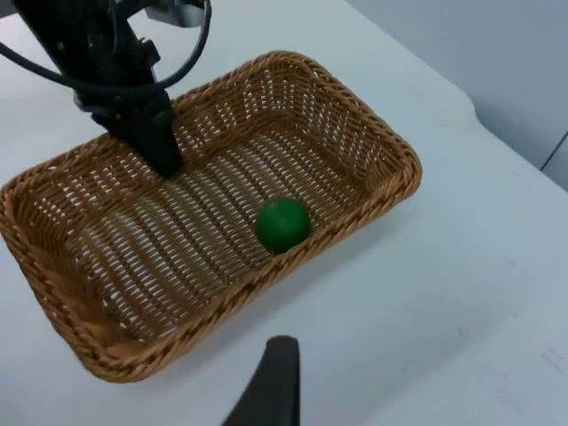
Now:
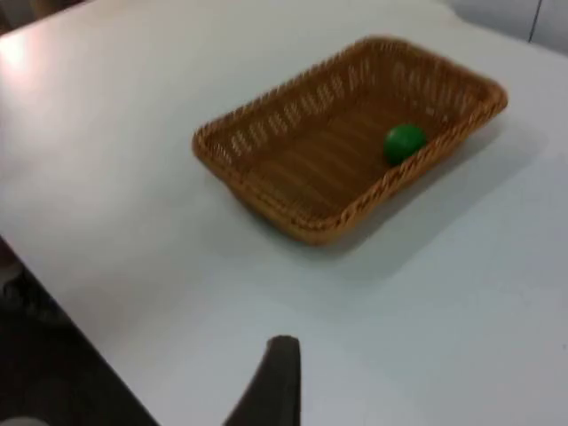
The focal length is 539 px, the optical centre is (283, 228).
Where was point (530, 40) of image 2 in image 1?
[541, 169]
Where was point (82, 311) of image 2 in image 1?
out of view
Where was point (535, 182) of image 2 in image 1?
[517, 380]
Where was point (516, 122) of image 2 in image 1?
[511, 290]
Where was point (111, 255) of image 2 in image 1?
[49, 400]
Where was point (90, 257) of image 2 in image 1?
[25, 399]
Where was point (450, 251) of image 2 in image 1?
out of view
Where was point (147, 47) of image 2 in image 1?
hidden
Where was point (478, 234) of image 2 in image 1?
out of view
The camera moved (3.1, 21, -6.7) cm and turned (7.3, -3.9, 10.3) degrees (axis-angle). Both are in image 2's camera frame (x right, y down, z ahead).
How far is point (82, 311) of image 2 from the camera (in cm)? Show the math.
In image 1: out of view, so can't triangulate
Estimated depth ≈ 47.6 cm
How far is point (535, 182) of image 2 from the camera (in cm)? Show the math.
In image 1: (517, 380)
Lens distortion: small
Without the rotation = (517, 380) rotated by (-7.3, 3.9, -10.3) degrees = (605, 412)
Shift in y = 412 - 182 = 230 px
Pixels from centre = 412 - 228 = 184 px
Depth = (focal length · move down - pixels from centre · move ahead) / shift = (539 · 21 - 184 · (-6.7)) / 230 = (11319 - (-1232.8)) / 230 = 12551.8 / 230 = 54.6 cm
